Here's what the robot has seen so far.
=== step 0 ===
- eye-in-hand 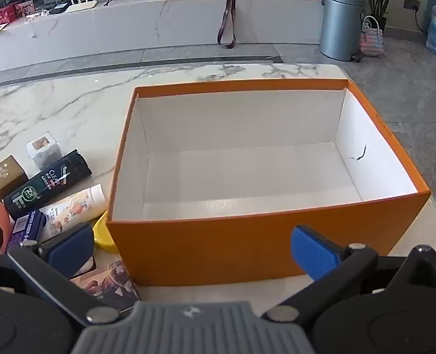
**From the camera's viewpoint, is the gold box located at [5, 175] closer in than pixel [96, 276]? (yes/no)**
no

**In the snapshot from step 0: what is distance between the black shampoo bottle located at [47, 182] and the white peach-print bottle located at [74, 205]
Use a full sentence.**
The direct distance between the black shampoo bottle located at [47, 182] and the white peach-print bottle located at [74, 205] works out to 61 mm.

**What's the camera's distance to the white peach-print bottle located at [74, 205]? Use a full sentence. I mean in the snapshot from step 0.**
The white peach-print bottle located at [74, 205] lies at roughly 341 mm from the camera.

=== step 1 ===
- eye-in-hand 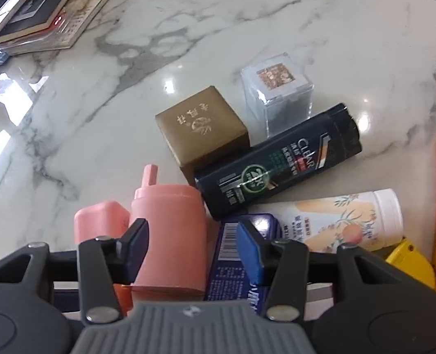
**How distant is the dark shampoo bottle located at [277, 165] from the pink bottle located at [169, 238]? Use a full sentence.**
As the crow flies, the pink bottle located at [169, 238] to the dark shampoo bottle located at [277, 165] is 90 mm.

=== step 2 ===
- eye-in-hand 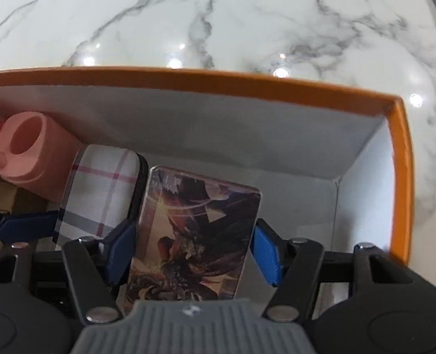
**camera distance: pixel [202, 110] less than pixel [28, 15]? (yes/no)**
yes

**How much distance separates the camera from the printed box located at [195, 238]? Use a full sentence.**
The printed box located at [195, 238] sits 133 mm from the camera.

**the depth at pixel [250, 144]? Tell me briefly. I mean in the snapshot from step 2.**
Pixel [250, 144] appears at a camera distance of 179 mm.

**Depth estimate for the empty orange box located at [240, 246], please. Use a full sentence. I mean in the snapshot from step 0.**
Seen from the camera, the empty orange box located at [240, 246] lies at a depth of 251 mm.

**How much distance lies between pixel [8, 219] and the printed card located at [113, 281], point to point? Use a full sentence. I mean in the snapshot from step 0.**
The straight-line distance between pixel [8, 219] and the printed card located at [113, 281] is 171 mm.

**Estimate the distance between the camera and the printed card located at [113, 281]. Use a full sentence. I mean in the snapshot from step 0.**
The printed card located at [113, 281] sits 278 mm from the camera.

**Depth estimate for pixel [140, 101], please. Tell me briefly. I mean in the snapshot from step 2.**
The distance from the camera to pixel [140, 101] is 151 mm.

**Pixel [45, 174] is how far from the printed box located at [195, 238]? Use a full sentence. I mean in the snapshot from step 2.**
Between the printed box located at [195, 238] and pixel [45, 174], the distance is 117 mm.

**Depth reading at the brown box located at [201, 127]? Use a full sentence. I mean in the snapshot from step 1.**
From the lens, the brown box located at [201, 127] is about 224 mm away.

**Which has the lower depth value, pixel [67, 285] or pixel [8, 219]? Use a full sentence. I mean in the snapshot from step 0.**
When pixel [67, 285] and pixel [8, 219] are compared by distance to the camera, the closer is pixel [67, 285].

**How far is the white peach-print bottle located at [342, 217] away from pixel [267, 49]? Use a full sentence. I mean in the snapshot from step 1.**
Between the white peach-print bottle located at [342, 217] and pixel [267, 49], the distance is 205 mm.

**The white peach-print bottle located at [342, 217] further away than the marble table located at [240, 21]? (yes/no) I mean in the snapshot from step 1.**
no

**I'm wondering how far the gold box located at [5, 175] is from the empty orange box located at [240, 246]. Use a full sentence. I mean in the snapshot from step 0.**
The 3D distance between the empty orange box located at [240, 246] and the gold box located at [5, 175] comes to 327 mm.

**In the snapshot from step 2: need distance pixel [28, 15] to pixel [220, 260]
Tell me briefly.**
Pixel [28, 15] and pixel [220, 260] sit about 421 mm from each other.

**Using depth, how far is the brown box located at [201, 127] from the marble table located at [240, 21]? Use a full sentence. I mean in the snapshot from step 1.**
A string stretched from the brown box located at [201, 127] to the marble table located at [240, 21] would measure 199 mm.

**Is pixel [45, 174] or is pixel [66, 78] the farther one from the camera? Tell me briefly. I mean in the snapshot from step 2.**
For pixel [45, 174] versus pixel [66, 78], the deeper object is pixel [45, 174].

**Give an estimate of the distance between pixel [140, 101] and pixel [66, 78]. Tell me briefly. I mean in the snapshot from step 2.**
The distance of pixel [140, 101] from pixel [66, 78] is about 42 mm.

